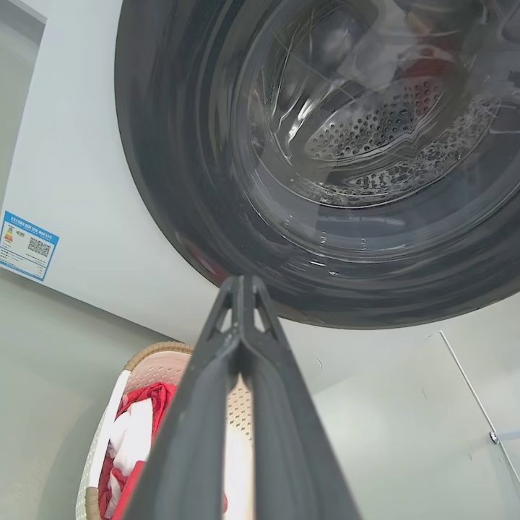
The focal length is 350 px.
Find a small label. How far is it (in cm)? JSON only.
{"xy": [26, 248], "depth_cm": 47.8}
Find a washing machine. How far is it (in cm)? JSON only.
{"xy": [379, 152], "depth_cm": 38.4}
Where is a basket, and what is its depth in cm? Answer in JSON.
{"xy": [158, 363], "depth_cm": 45.6}
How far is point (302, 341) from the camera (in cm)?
56.7
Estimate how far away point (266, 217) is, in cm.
40.2
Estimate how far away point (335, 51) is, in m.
0.31
